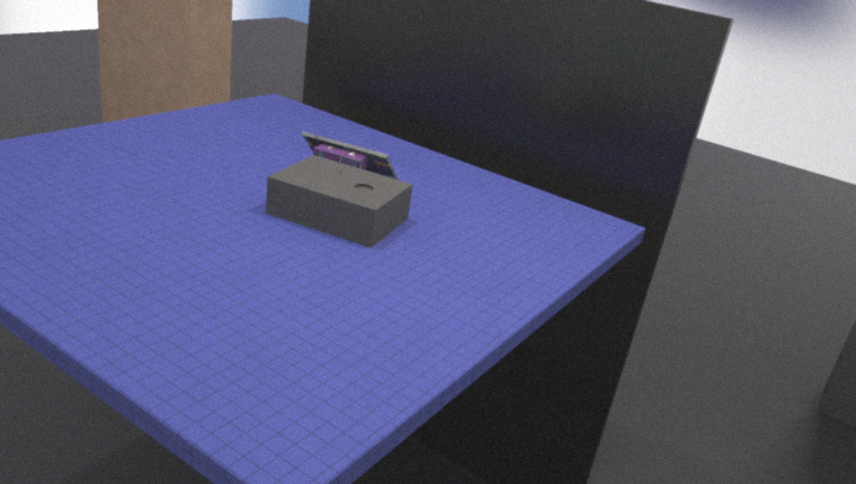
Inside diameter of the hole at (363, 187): 3.0 cm
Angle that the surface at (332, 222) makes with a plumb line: 0°
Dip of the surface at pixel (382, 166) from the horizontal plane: 44°
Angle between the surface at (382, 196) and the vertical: 90°
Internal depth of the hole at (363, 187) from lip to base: 0.5 cm
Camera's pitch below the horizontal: 25°
